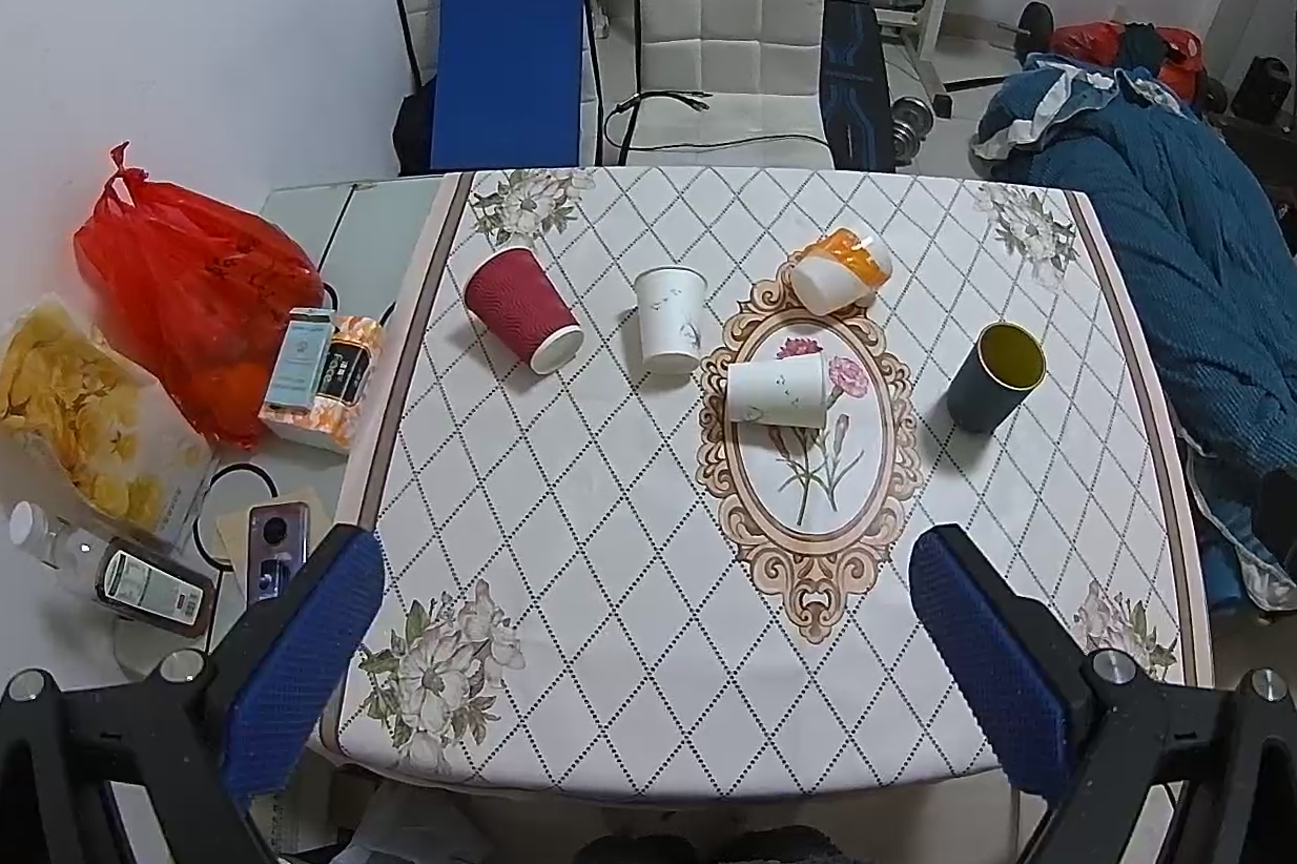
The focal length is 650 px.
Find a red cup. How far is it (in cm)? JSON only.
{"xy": [522, 311], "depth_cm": 62.4}
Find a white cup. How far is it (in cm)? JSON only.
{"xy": [667, 321], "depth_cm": 61.2}
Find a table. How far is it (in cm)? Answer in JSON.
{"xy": [597, 633], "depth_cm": 51.2}
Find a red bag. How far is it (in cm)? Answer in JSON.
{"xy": [190, 275], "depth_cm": 54.2}
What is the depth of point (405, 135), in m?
1.27
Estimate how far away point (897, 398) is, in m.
0.62
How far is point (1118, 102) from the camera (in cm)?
138.4
